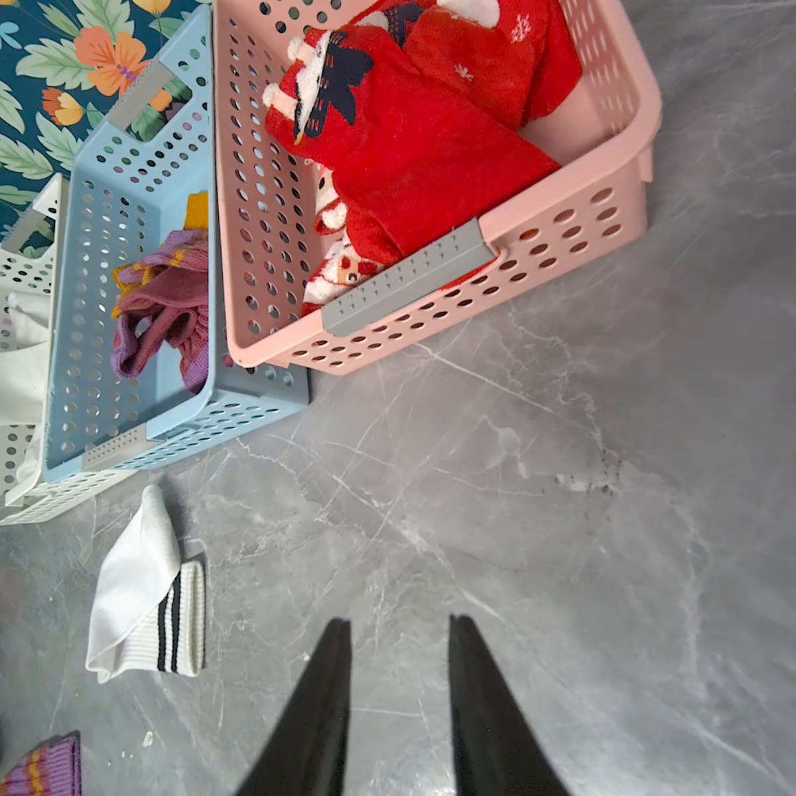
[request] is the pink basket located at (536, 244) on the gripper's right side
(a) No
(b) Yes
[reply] (b)
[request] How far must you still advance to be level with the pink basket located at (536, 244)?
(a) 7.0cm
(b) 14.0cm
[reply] (b)
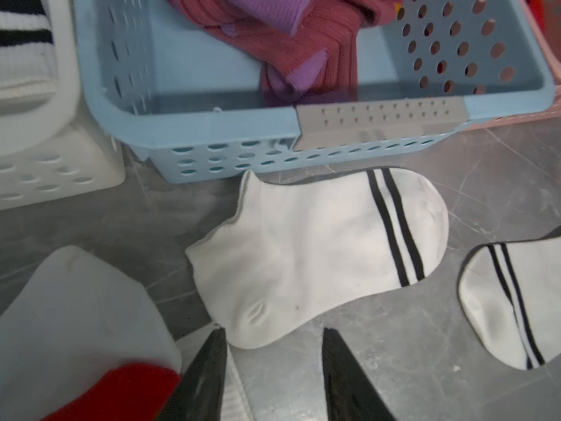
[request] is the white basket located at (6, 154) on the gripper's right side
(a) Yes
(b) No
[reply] (b)
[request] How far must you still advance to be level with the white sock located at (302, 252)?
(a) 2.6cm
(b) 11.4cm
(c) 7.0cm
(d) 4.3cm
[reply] (c)
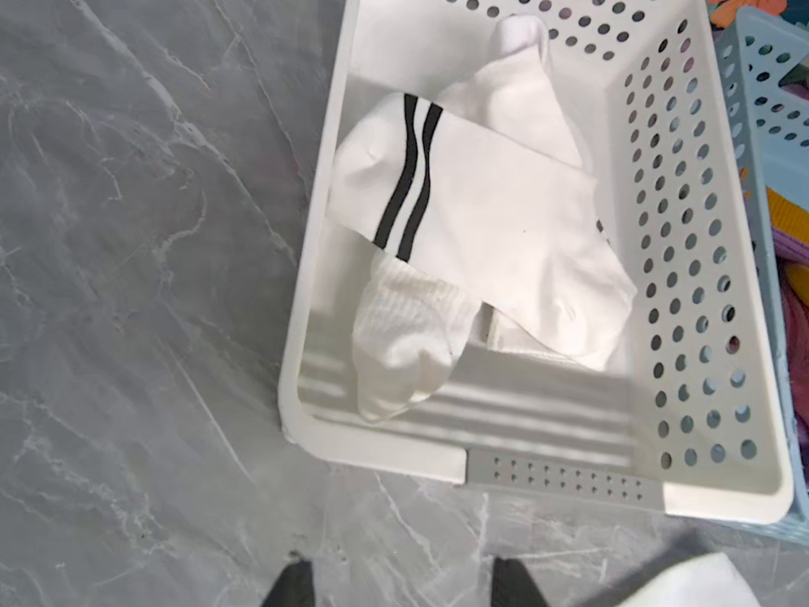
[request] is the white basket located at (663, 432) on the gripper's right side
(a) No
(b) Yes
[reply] (b)
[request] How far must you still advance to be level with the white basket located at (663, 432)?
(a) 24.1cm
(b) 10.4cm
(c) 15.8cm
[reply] (c)
